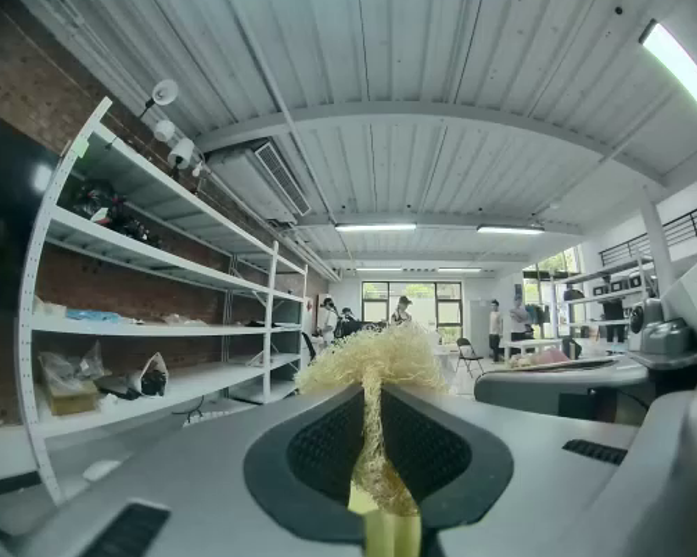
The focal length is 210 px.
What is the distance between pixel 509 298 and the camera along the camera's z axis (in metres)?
4.83

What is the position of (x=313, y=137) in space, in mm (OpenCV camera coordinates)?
(-377, -1443, 1940)

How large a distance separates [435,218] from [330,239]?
7.426 feet

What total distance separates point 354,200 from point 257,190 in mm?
1377

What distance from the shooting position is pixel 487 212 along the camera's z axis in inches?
115.23

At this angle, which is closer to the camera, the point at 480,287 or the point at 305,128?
the point at 305,128

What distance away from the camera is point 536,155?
162.4cm

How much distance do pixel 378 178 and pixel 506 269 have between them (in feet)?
15.20

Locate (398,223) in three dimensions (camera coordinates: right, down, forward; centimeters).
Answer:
(71.0, -79.5, 292.2)

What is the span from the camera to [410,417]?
0.07 meters

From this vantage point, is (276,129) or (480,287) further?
(480,287)

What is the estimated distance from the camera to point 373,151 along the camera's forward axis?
2.09 meters

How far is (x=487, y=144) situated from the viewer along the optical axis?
67.44 inches

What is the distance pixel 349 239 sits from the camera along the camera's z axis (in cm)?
446.3

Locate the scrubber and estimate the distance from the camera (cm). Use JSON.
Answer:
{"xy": [377, 356], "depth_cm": 11.0}

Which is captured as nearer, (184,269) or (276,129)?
(184,269)

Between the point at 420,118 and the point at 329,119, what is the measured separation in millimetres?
739

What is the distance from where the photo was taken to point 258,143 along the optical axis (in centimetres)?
175.3
